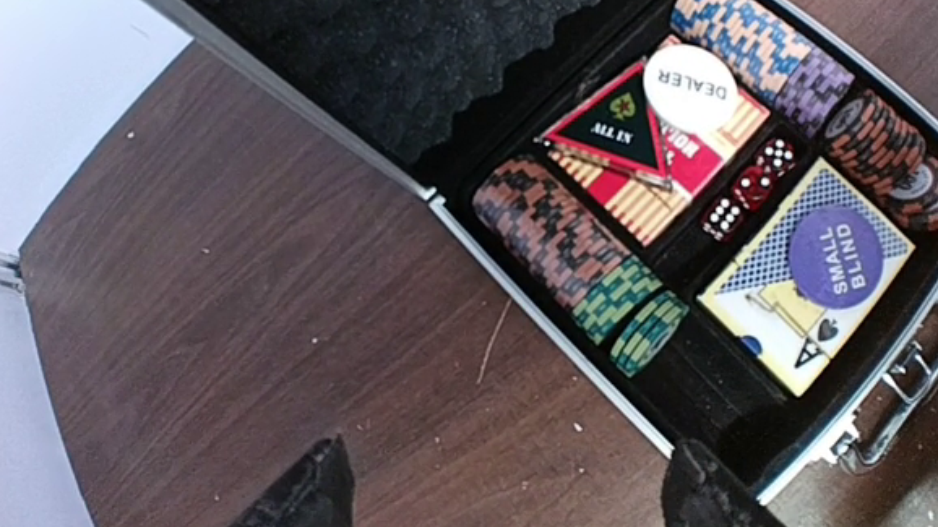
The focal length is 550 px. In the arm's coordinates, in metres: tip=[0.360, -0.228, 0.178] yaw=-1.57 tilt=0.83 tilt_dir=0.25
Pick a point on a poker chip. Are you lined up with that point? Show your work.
Poker chip: pixel (719, 18)
Going straight down, the gripper lands at: (596, 423)
Offset right in the image ≈ 0.077 m
Offset up in the image ≈ 0.183 m
Image right, in the arm's axes = (cos(yaw), sin(yaw)) = (cos(-1.57), sin(-1.57)) = (0.001, -1.000)
Image up, in the arm's axes = (-sin(yaw), cos(yaw)) = (1.000, 0.001)
Move = offset right × image right + offset up × image up = 0.077 × (0.001, -1.000) + 0.183 × (1.000, 0.001) = (0.183, -0.077) m
Target = tip + move = (0.360, -0.228) + (0.183, -0.077) = (0.543, -0.305) m
Length of the move = √(0.183² + (-0.077)²) = 0.199 m
Lined up (within 0.02 m)? 0.199 ≥ 0.02, so no
